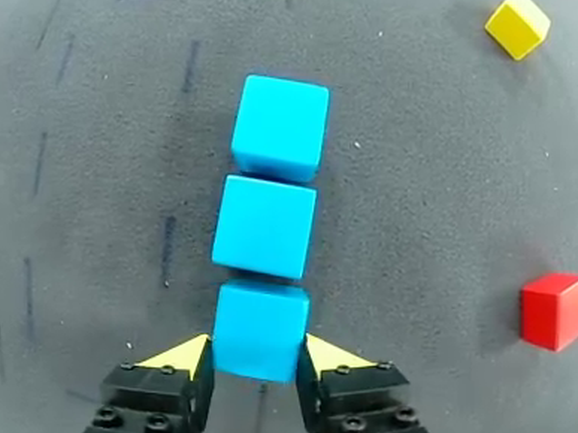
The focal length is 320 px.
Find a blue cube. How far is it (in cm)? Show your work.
Location: (281, 115)
Opposite edges: (236, 122), (323, 136)
Apparent size = √((323 − 236)² + (136 − 122)²) = 88 px
Physical size ≈ 3.0 cm
Distance from the camera = focal length × physical size / apparent size = 320 × 3.0 / 88 = 10.9 cm
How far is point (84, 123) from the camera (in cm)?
14.0
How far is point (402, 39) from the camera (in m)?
0.131
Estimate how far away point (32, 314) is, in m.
0.135
